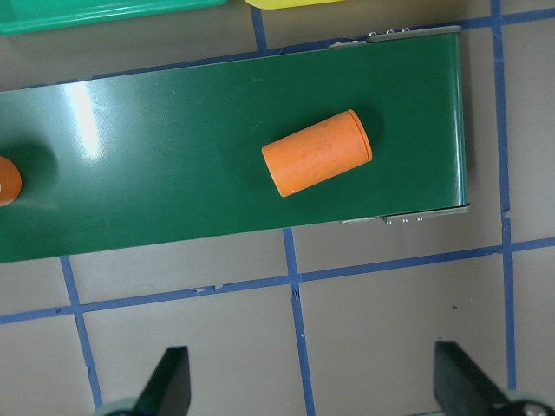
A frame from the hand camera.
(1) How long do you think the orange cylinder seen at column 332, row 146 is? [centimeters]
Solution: 8.3
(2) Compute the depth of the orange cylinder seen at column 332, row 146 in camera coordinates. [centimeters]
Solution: 32.8
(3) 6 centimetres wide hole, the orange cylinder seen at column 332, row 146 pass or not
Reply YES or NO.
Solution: YES
